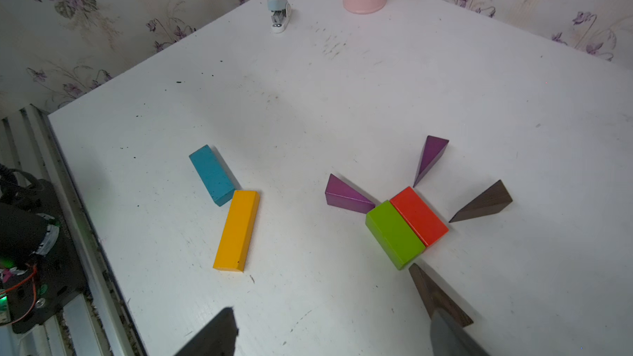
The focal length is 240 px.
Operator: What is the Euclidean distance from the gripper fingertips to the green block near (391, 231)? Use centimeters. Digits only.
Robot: 16.4
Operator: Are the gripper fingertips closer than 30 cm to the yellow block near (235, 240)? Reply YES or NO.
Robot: YES
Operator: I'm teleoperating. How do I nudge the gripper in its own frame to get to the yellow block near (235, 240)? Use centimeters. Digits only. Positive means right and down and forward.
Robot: (-10.7, 8.1, 15.2)
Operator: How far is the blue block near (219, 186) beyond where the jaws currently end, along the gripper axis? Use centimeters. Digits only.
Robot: 21.1
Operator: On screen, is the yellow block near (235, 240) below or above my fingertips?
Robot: above
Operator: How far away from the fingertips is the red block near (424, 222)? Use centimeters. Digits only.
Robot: 18.2
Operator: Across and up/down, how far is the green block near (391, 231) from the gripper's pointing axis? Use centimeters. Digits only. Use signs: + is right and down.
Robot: (6.5, 5.8)
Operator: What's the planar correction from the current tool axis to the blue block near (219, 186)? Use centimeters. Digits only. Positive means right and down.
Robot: (-14.4, 4.6)
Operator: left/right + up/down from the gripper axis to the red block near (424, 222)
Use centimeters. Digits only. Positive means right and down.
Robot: (9.9, 5.2)
